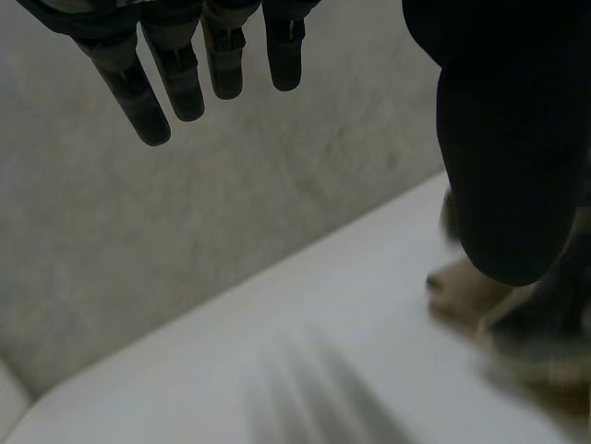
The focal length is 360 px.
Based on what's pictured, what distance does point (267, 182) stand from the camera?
2.229 ft

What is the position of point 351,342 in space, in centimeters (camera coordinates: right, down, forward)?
(5.5, 11.7, 36.1)

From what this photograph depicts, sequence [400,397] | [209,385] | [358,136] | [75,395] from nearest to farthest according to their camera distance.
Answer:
1. [400,397]
2. [209,385]
3. [75,395]
4. [358,136]

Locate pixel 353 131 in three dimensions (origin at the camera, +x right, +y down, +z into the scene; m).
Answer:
(0.112, -0.183, 0.711)

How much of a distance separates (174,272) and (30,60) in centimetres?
40.7

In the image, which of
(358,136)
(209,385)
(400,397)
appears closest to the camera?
(400,397)

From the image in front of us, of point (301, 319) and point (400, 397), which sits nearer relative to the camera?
point (400, 397)

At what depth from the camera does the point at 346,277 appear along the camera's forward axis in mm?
510

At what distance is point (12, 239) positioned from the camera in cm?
58.5

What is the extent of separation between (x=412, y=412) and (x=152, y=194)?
536 millimetres

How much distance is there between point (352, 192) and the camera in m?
0.725

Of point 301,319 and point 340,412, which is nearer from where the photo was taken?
point 340,412

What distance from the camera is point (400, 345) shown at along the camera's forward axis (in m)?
0.326

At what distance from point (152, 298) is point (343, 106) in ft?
1.658

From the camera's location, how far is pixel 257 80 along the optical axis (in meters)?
0.655

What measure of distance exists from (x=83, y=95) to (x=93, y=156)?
9.9 centimetres

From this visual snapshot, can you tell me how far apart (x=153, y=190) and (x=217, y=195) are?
10.9cm

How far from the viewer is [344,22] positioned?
0.683 meters

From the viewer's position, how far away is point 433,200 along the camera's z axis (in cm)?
64.6

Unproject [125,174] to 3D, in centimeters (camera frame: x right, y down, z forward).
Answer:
(-29.2, -8.7, 61.6)

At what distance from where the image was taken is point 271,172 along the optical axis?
0.680 metres

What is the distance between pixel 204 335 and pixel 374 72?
572 millimetres

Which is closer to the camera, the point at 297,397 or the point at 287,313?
the point at 297,397
